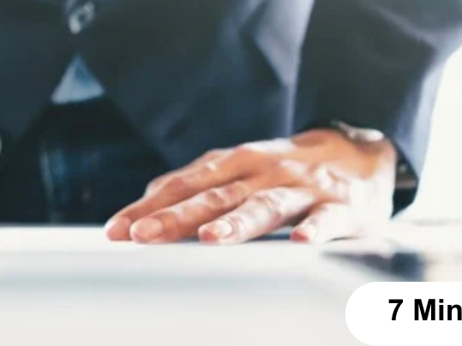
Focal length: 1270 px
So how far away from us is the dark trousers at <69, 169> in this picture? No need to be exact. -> About 97 centimetres
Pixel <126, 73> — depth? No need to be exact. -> About 94 centimetres
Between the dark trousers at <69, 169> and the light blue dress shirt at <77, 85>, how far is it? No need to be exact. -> About 7 centimetres
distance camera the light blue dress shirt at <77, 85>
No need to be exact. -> About 95 centimetres
